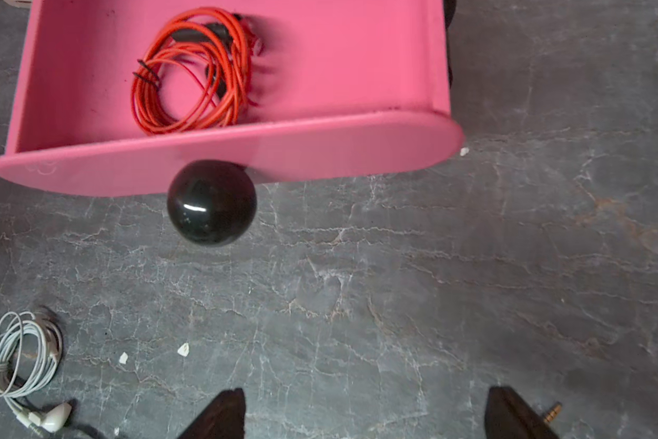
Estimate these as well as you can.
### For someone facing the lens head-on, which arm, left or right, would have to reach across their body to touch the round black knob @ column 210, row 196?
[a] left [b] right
[a]

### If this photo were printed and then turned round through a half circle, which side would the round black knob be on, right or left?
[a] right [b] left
[a]

